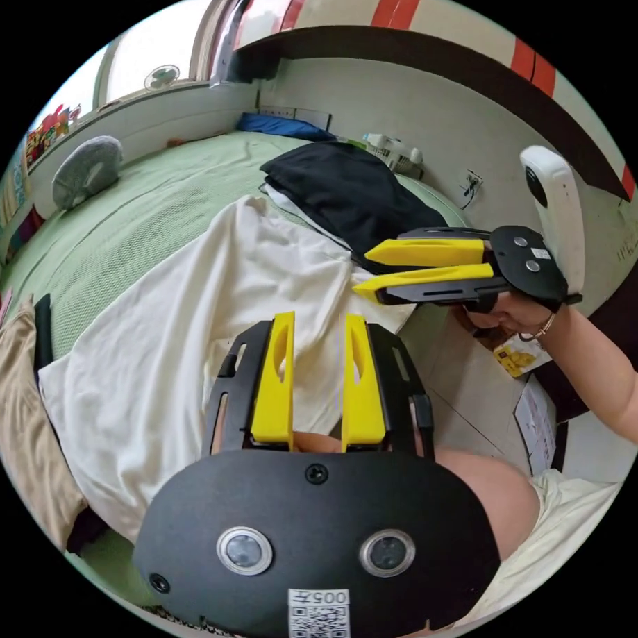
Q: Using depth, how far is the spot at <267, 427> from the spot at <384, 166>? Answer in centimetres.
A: Roughly 58 centimeters
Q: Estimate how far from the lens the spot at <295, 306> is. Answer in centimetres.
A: Roughly 25 centimeters
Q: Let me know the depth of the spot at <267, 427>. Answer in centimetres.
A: Roughly 6 centimeters
